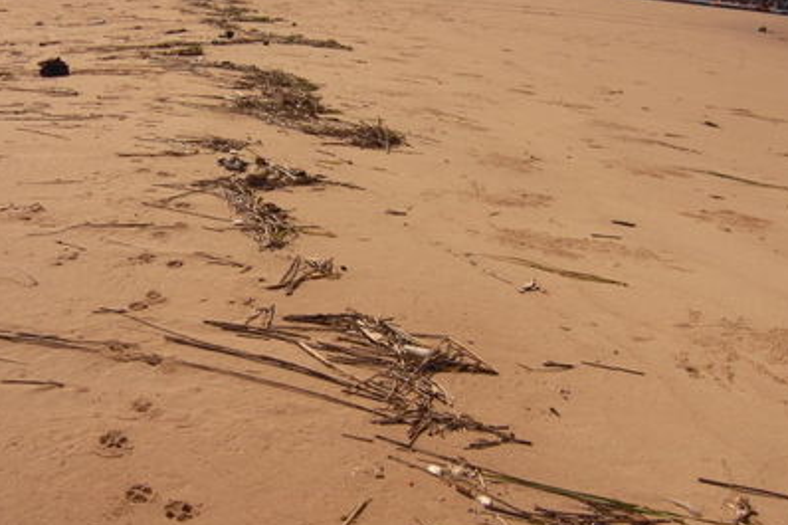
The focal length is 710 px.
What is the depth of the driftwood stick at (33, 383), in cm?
307.8
